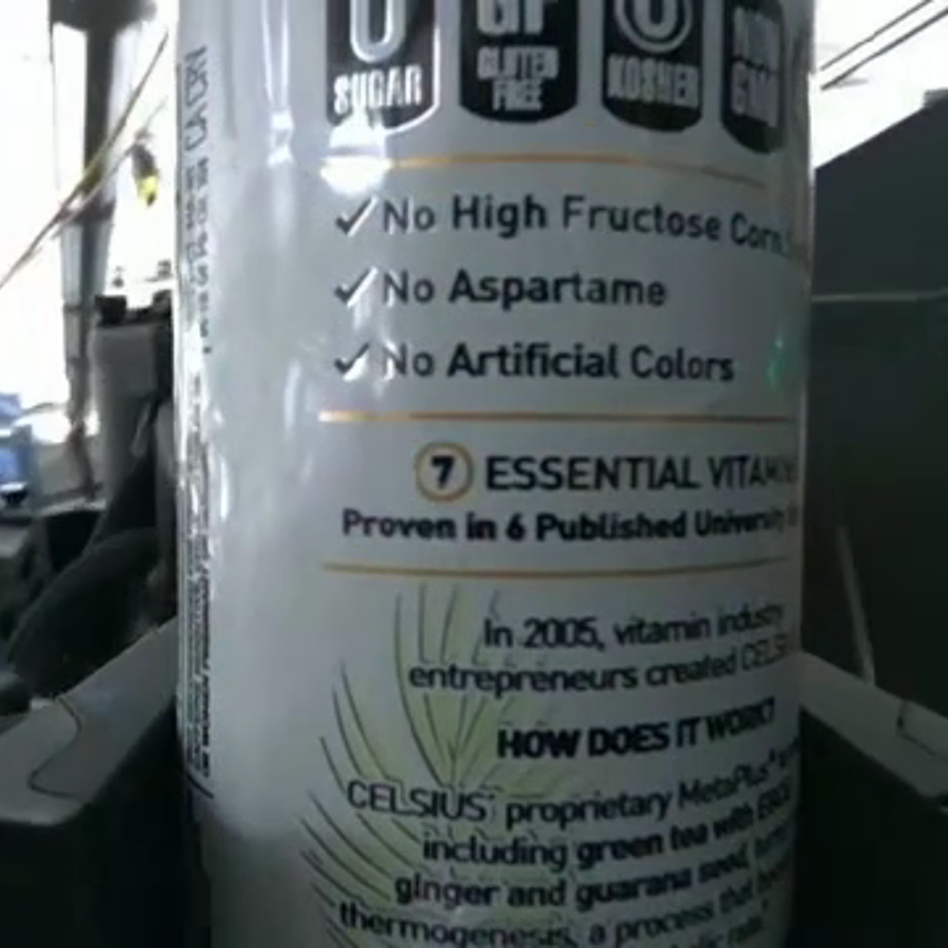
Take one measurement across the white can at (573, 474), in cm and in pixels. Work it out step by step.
Actual span ≈ 4.8 cm
Edge pixels: (180, 474), (799, 474)
Span in the image = 799 − 180 = 619 px
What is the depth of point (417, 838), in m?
0.06
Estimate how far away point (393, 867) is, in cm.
5.8
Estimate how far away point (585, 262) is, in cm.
5.6
